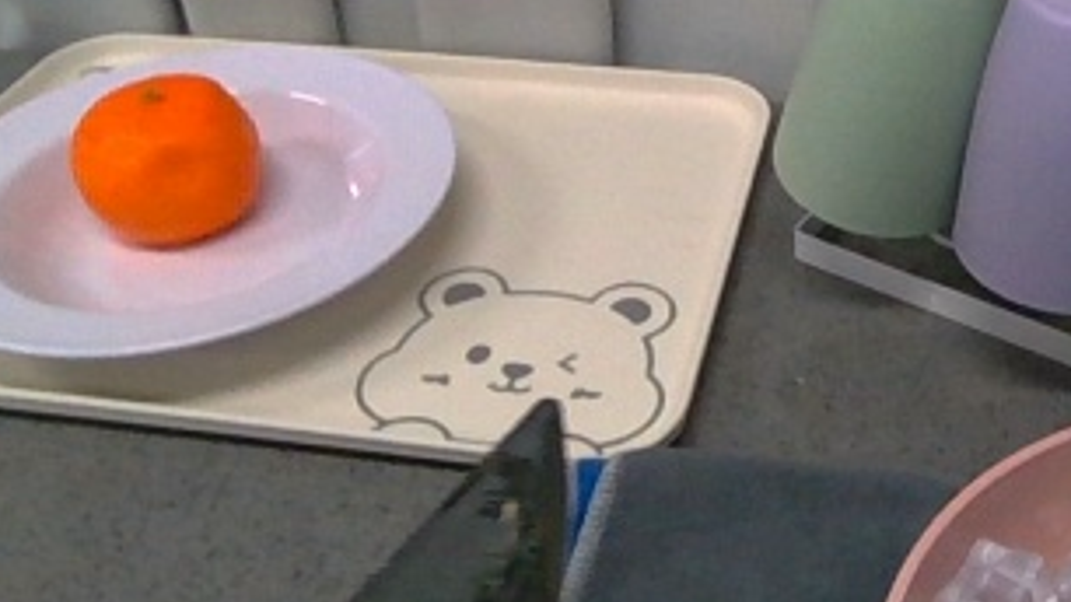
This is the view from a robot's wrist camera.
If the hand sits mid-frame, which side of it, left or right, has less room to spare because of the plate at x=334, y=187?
Left.

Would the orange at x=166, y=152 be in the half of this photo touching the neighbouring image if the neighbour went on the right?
No.

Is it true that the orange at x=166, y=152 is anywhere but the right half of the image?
Yes.

